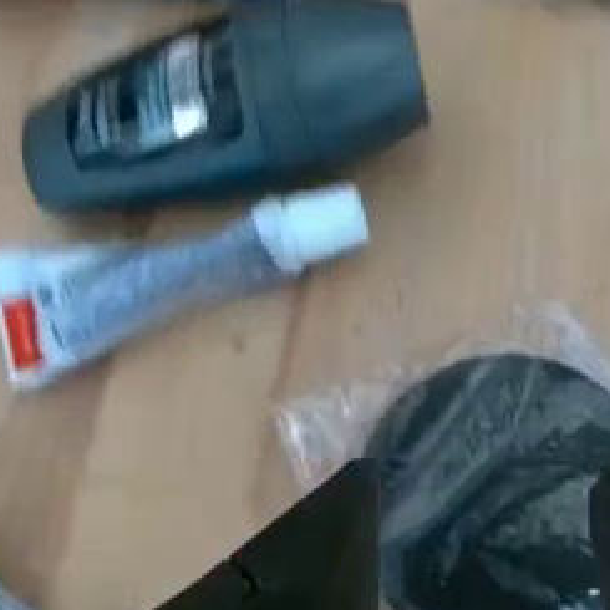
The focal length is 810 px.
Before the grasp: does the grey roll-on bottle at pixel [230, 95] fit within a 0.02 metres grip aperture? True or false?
false

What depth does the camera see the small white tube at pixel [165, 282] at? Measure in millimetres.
195 millimetres

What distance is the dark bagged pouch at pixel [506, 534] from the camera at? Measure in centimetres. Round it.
19 centimetres

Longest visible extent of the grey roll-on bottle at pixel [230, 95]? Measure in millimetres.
104 millimetres

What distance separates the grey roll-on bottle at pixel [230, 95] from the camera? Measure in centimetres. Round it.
19 centimetres

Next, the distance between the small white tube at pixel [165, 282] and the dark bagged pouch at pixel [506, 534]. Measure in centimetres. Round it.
10 centimetres

